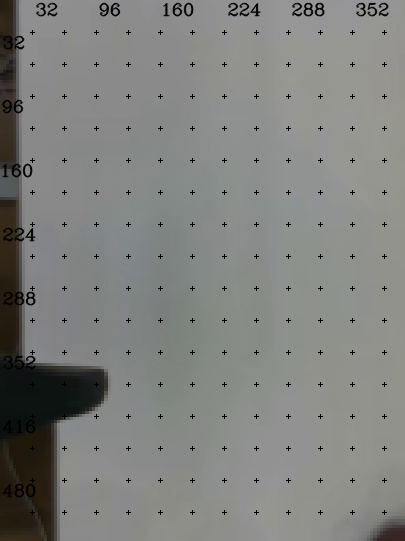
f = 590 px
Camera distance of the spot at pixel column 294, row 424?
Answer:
54.0 centimetres
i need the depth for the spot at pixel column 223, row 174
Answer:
52.3 centimetres
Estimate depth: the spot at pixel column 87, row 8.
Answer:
47.9 centimetres
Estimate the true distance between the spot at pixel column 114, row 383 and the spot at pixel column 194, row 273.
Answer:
11.5 centimetres
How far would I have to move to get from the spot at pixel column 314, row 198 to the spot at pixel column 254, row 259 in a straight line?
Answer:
8.9 centimetres
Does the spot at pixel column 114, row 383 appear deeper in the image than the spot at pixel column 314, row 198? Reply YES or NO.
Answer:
NO
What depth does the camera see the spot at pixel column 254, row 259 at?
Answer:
53.1 centimetres
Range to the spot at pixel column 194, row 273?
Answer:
50.6 centimetres
